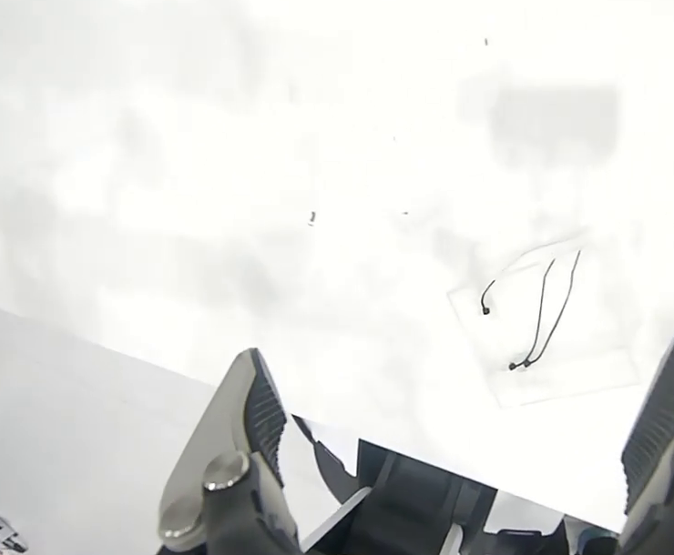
From the viewpoint of this photo, the spot at (189, 409) is 73.6 in away.
The estimated depth of the spot at (271, 541) from the camera is 2.8 in.
From the lens, the spot at (44, 257) is about 21.0 in away.
The estimated depth of the spot at (544, 378) from the camera is 10.5 in.
